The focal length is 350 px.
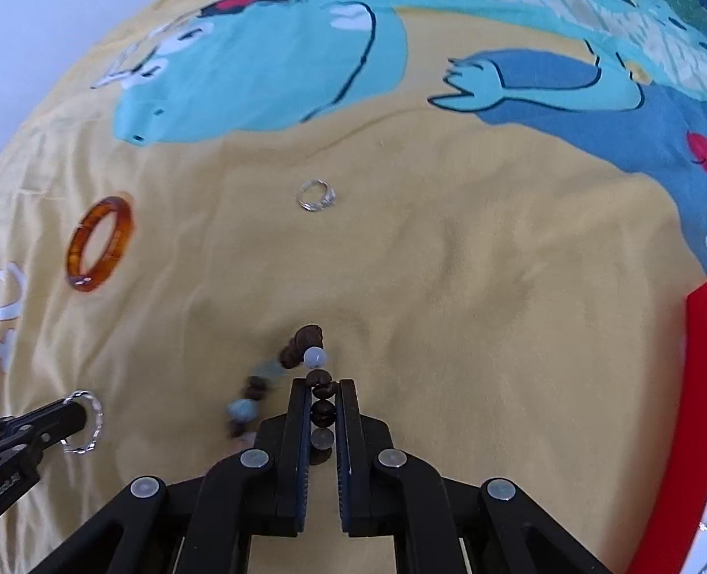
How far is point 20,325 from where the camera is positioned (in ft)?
0.622

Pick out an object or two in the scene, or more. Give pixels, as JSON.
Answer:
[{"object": "beaded bracelet", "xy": [315, 367]}]

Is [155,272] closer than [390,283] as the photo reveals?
No

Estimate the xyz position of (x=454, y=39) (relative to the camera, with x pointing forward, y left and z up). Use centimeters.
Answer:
(23.6, -9.0, 20.9)

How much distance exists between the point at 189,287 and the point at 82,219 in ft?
0.482

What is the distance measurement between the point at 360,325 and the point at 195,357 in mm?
83

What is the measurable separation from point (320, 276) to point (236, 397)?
6.9cm

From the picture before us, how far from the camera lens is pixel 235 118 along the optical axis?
0.226 m

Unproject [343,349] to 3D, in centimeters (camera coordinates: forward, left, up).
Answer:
(15.1, 0.4, -2.7)

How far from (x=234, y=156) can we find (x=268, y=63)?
0.414 ft

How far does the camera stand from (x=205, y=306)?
170mm

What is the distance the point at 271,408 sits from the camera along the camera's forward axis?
145 millimetres

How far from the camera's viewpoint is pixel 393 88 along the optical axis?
215mm

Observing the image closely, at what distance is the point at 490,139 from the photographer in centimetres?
18.3

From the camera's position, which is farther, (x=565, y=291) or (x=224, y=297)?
(x=224, y=297)

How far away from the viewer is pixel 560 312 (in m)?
0.139

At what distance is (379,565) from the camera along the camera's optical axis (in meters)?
0.110

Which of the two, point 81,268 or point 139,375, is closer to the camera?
point 139,375
